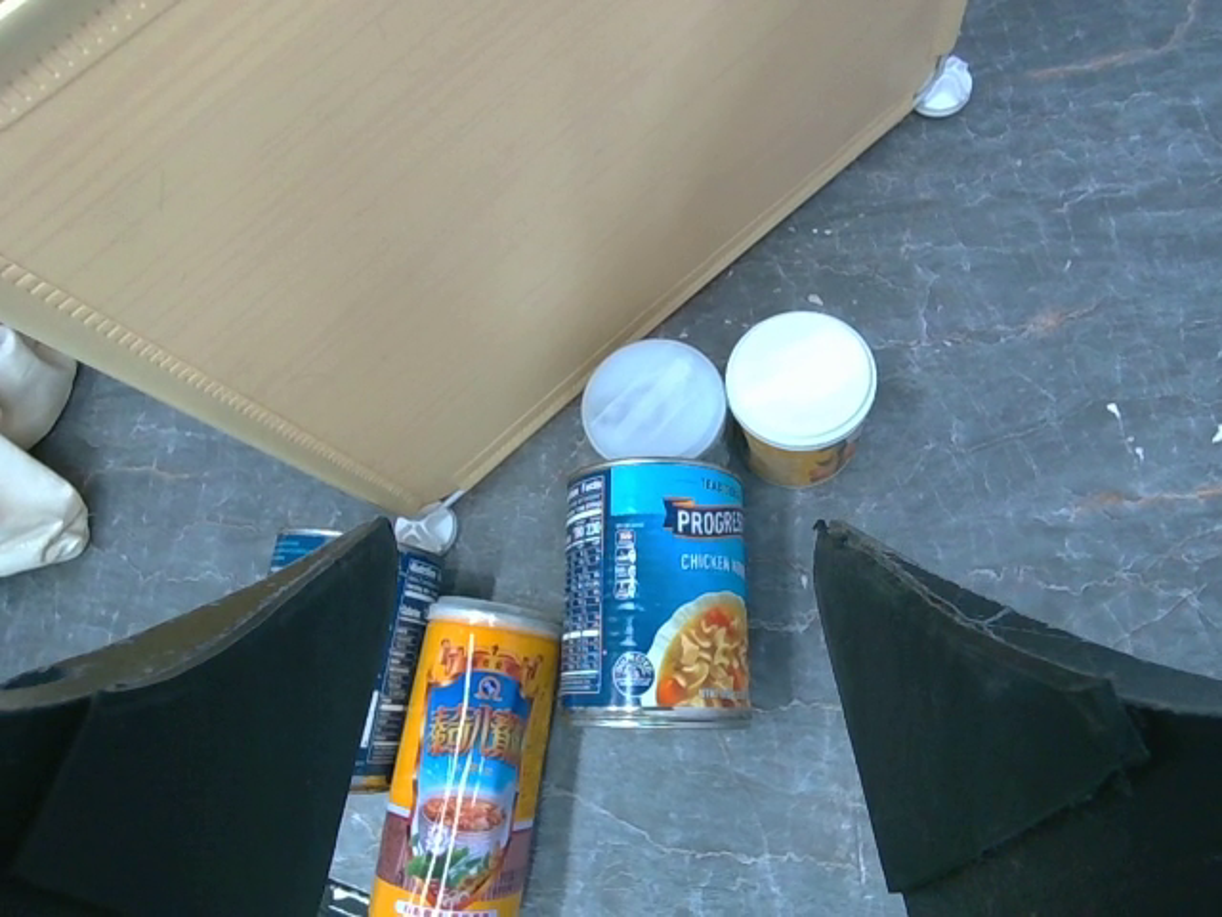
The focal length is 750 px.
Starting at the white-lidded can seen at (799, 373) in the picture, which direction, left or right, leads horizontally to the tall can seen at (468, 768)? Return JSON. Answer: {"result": "left"}
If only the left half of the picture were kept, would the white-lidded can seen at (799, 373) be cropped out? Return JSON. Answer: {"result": "yes"}
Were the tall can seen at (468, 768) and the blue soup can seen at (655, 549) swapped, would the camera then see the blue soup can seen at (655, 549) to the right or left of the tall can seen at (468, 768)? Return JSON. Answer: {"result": "left"}
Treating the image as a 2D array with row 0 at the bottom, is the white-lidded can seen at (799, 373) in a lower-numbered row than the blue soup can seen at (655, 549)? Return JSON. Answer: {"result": "no"}
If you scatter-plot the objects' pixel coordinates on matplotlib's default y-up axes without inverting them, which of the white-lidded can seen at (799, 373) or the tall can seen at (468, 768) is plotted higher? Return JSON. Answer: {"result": "the tall can"}
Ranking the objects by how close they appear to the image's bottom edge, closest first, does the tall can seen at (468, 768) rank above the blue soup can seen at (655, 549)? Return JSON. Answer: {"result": "yes"}
